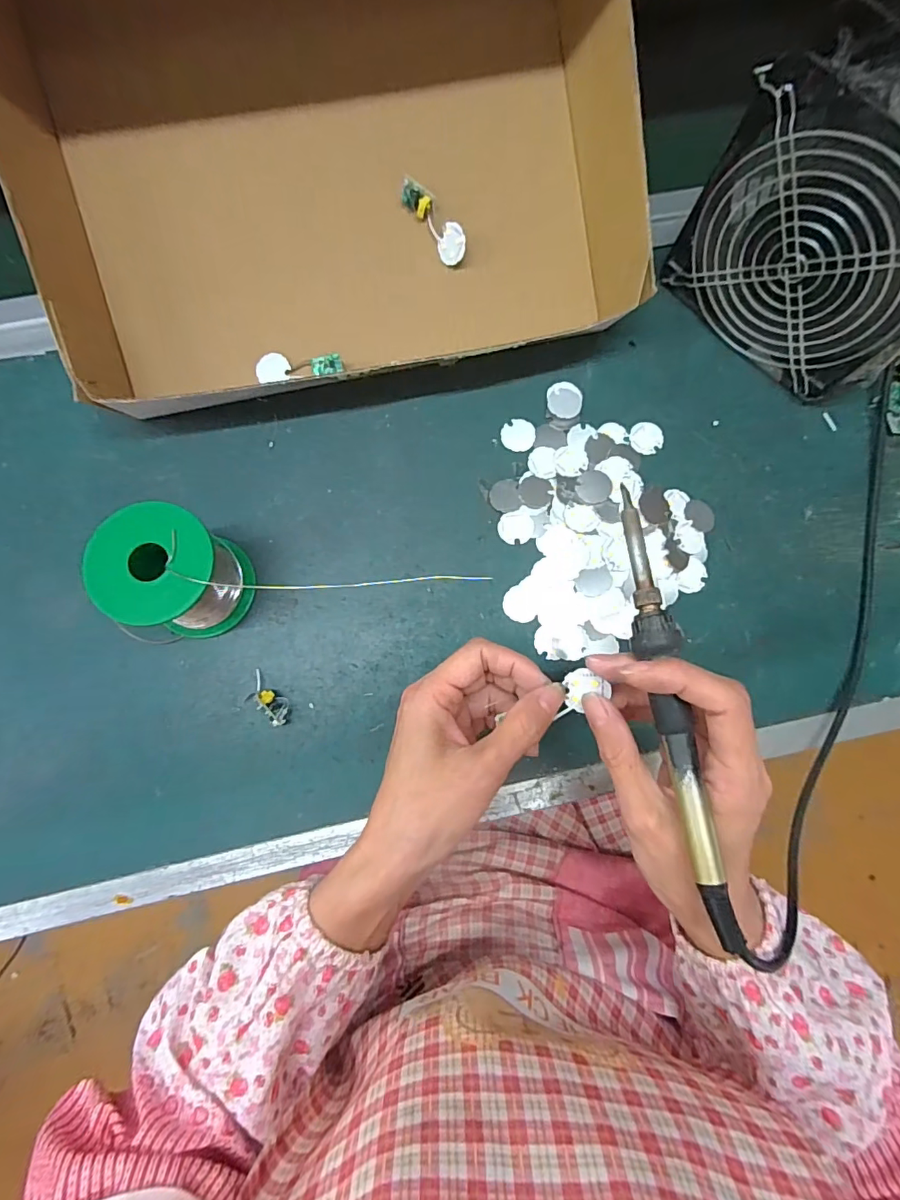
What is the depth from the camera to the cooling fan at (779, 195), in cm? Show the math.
Edges: (810, 51), (807, 401)
Physical span across the view ≈ 21.6 cm
Span in the image = √((810 − 807)² + (401 − 51)²) = 350 px
Focal length ≈ 510 px
Depth = focal length × physical span / span in the image = 510 × 21.6 / 350 = 31.5 cm
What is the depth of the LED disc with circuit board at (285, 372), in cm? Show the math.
Edges: (254, 370), (342, 360)
Physical span across the view ≈ 6.3 cm
Span in the image = √((342 − 254)² + (370 − 360)²) = 89 px
Depth = focal length × physical span / span in the image = 510 × 6.3 / 89 = 36.1 cm
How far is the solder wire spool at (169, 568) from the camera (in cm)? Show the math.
Edges: (80, 568), (253, 570)
Physical span across the view ≈ 10.7 cm
Span in the image = √((253 − 80)² + (570 − 568)²) = 173 px
Depth = focal length × physical span / span in the image = 510 × 10.7 / 173 = 31.5 cm
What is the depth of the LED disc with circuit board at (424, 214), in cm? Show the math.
Edges: (405, 179), (463, 261)
Physical span across the view ≈ 7.0 cm
Span in the image = √((463 − 405)² + (261 − 179)²) = 100 px
Depth = focal length × physical span / span in the image = 510 × 7.0 / 100 = 35.7 cm
